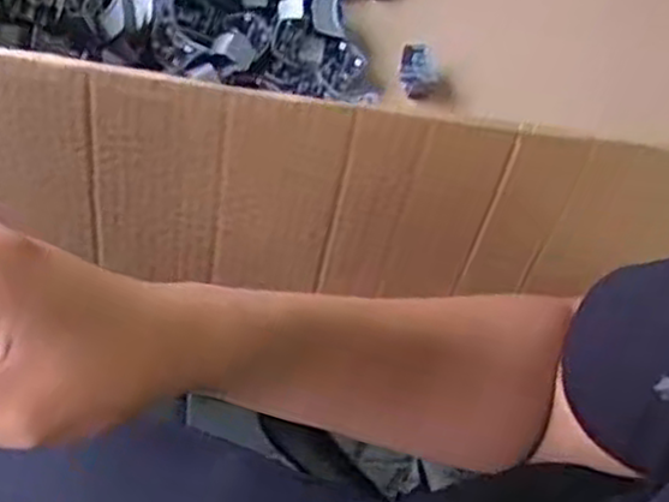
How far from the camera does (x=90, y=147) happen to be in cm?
48.7

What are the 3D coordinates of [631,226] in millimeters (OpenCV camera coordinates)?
(154, -10, 502)

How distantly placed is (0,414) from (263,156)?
10.01 inches

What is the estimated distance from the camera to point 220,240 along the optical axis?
1.732 ft

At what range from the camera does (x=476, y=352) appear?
1.317 feet

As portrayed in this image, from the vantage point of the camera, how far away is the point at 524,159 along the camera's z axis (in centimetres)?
47.8

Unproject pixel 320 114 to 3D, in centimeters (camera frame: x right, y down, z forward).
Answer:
(-0.9, -6.9, 46.5)

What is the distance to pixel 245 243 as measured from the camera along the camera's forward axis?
1.735ft

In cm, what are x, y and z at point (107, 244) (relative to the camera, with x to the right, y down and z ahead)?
(-14.1, -0.5, 53.1)

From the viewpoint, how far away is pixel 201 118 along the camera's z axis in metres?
0.469

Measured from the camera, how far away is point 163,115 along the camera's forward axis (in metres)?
0.468

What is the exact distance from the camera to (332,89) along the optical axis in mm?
678

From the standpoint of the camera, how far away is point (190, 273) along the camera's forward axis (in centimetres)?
54.3
